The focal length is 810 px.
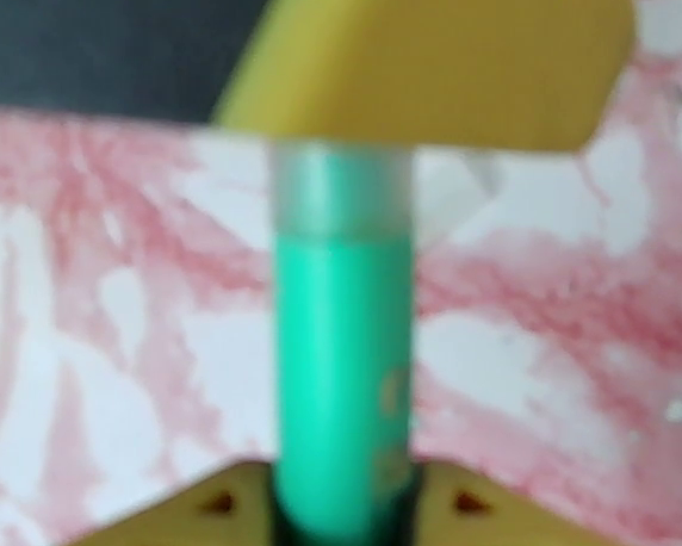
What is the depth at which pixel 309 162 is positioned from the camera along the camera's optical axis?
0.263 ft

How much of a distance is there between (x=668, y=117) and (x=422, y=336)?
0.300ft

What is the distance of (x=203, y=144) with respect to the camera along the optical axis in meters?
0.26

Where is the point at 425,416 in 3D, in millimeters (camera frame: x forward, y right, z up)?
(211, 22, -39)

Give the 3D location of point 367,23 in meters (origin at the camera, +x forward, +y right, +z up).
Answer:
(0.048, 0.002, 0.015)

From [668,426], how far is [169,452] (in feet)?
0.47

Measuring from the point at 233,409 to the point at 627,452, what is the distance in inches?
4.37

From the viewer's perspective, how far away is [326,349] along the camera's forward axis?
0.09 meters

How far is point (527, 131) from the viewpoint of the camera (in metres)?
0.07

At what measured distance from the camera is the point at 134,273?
25.6 centimetres

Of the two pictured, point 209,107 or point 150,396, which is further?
point 150,396

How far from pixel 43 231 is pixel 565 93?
0.24m

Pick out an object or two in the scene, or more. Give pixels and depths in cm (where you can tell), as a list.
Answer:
- slim green plastic marker (340, 351): 8.6 cm
- clear cap (340, 191)

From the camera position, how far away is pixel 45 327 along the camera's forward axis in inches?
10.39

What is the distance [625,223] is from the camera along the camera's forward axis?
0.670 feet

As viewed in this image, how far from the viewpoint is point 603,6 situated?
64mm

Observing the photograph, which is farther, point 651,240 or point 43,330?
point 43,330
